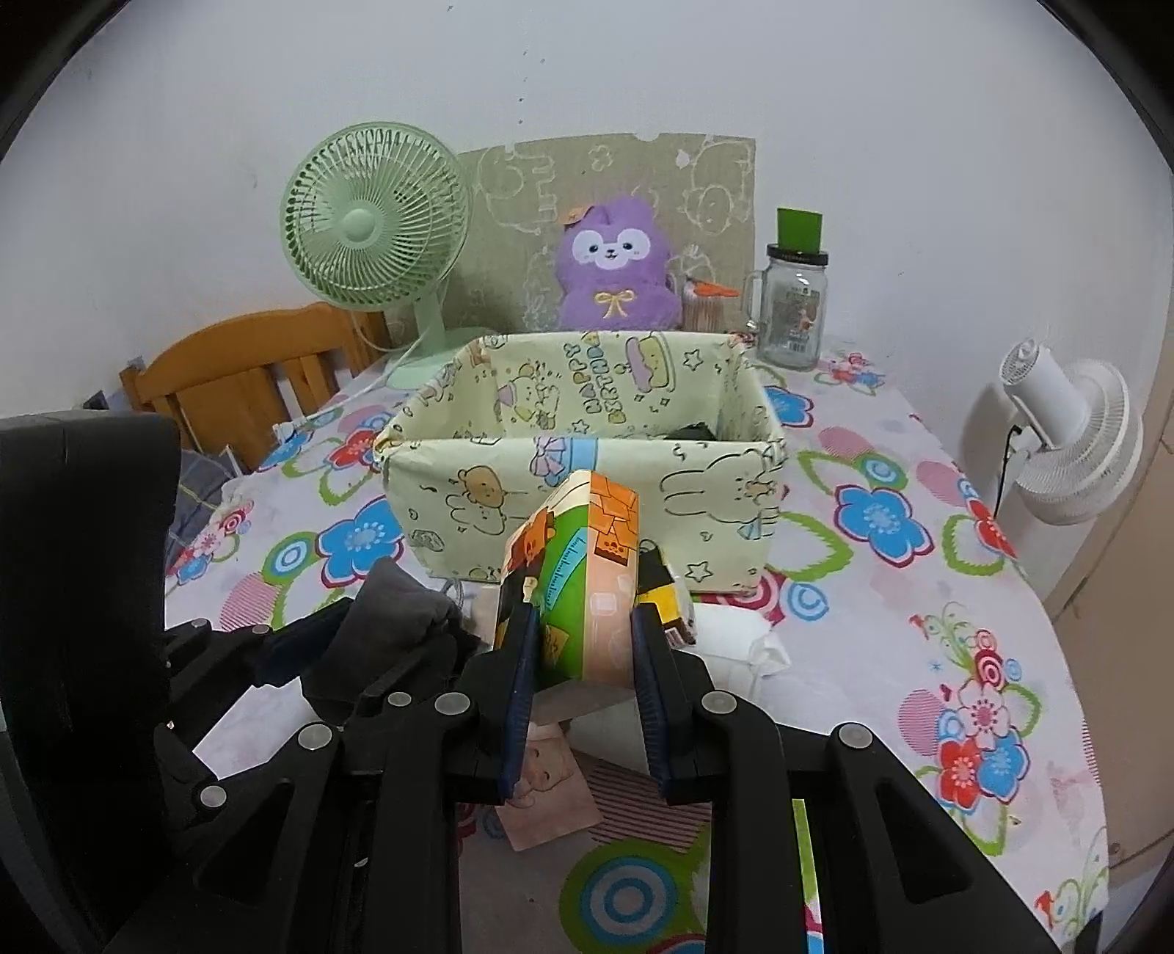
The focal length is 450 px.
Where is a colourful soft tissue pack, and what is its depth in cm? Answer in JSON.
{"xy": [572, 558], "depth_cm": 12.7}
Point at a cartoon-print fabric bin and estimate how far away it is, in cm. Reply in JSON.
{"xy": [519, 412], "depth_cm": 34.6}
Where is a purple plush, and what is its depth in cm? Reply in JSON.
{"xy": [613, 256], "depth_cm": 46.3}
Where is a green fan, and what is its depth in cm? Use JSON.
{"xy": [376, 207], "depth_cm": 33.5}
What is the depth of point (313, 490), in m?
0.359
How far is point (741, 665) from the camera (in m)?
0.181
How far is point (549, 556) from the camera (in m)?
0.133
